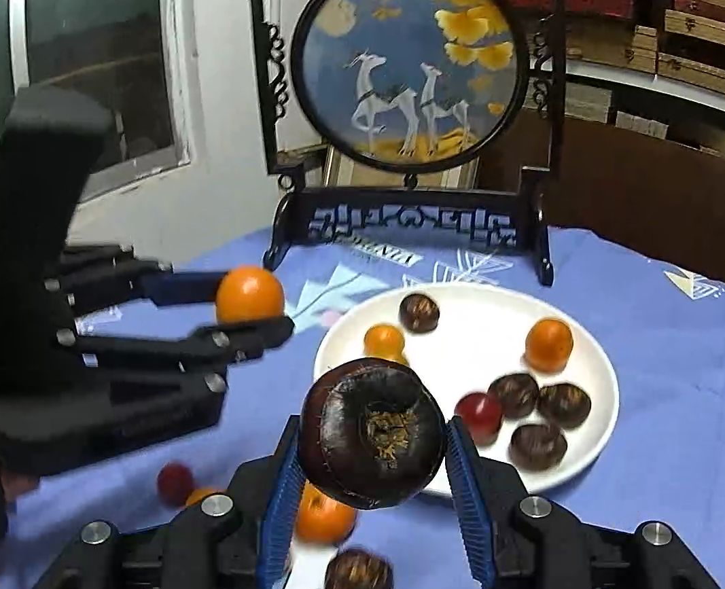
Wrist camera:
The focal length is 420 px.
Query: Please verify whether the lens is less than 90 mm from point column 523, row 550. Write 1 for yes and 0 for no.
Result: 1
Query: is point column 25, row 410 further away than 200 mm from cam
Write 1 for yes and 0 for no.
Result: 0
Query: how far behind point column 153, row 473, depth-wise, is point column 128, row 52? In mm, please.
Result: 807 mm.
Query: What distance separates point column 350, row 567 from the camera? In mm, please.
Result: 202 mm.
Query: For this image, determine the depth of point column 267, row 437. In mm, please.
Result: 316 mm.
Query: What's the depth to point column 609, row 562? In mm, please.
Result: 56 mm.
